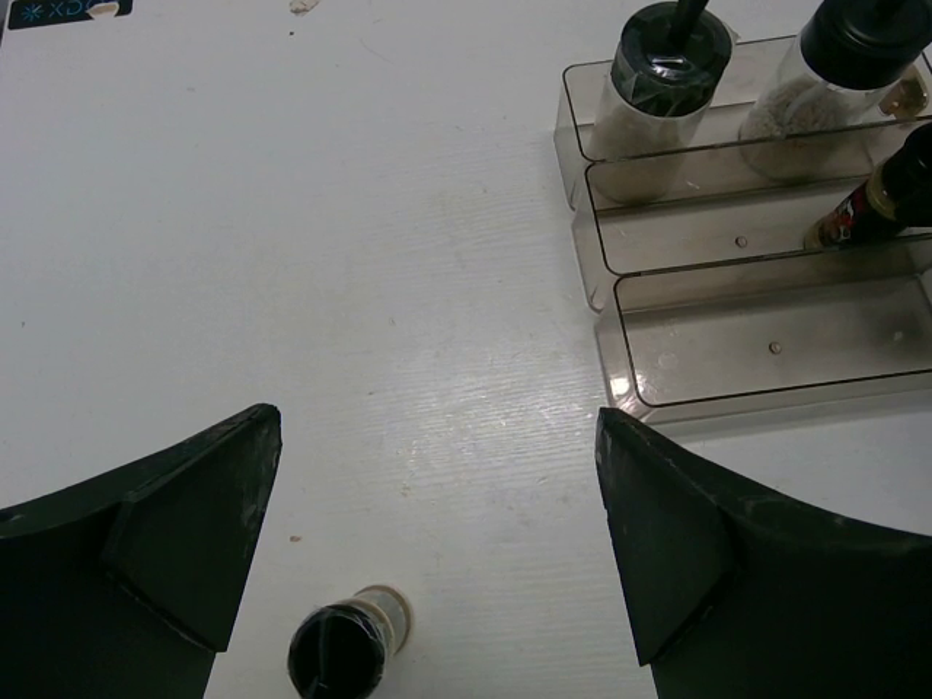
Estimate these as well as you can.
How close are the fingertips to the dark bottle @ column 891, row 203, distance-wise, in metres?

I'd put it at 0.316 metres.

